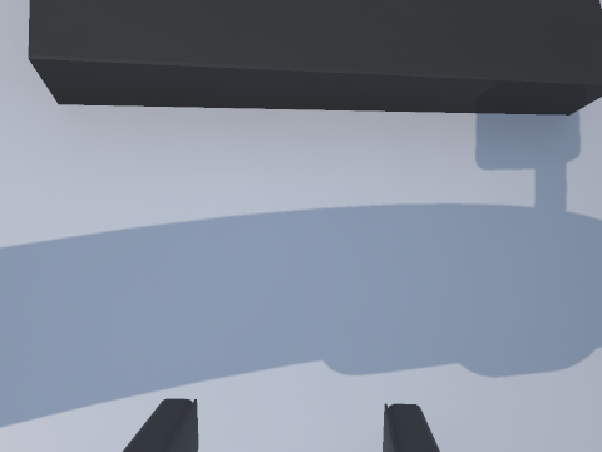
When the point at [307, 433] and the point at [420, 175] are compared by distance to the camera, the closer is the point at [307, 433].
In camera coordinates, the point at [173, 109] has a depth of 195 mm.
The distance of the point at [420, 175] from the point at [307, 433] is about 128 mm.
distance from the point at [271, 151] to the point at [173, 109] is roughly 46 mm
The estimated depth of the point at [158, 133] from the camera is 191 mm.
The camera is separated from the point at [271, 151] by 200 mm.
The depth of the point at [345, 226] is 200 mm.
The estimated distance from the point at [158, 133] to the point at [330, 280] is 97 mm.
